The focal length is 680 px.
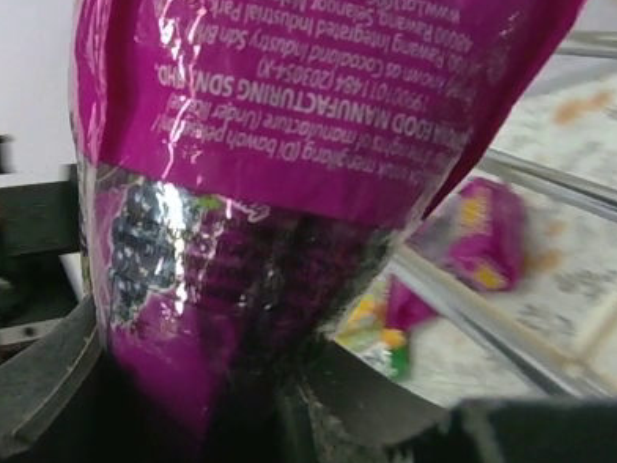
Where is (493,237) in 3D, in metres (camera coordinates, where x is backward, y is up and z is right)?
(-0.721, -0.005, 0.180)

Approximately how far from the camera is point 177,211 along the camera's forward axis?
0.08m

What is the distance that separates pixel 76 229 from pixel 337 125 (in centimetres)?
26.6

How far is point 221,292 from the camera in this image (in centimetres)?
8.6

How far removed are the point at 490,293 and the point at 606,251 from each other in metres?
0.13

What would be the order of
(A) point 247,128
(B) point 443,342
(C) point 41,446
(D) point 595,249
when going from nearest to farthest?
(C) point 41,446 → (A) point 247,128 → (D) point 595,249 → (B) point 443,342

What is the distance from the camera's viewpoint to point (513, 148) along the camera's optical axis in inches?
35.11

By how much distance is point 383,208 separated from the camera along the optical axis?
8.7 cm

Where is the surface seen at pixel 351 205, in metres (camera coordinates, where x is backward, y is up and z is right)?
(-0.084, 0.003, 0.005)

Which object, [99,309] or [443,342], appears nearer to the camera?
[99,309]

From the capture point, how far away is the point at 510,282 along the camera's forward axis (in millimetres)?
735

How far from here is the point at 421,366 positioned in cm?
81.7

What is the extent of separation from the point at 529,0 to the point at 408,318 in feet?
2.56

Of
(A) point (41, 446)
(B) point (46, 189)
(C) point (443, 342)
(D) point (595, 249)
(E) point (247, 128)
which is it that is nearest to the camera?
(A) point (41, 446)

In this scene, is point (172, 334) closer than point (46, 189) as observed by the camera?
Yes

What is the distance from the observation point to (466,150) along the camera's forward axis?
9.3cm

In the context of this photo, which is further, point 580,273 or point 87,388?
point 580,273

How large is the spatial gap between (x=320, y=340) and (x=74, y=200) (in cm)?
27.0

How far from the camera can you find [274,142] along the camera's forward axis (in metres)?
0.08

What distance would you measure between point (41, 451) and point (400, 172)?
0.170ft

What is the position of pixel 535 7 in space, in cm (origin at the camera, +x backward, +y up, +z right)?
(-8.6, 2.7, 2.7)

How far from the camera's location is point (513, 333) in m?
0.40
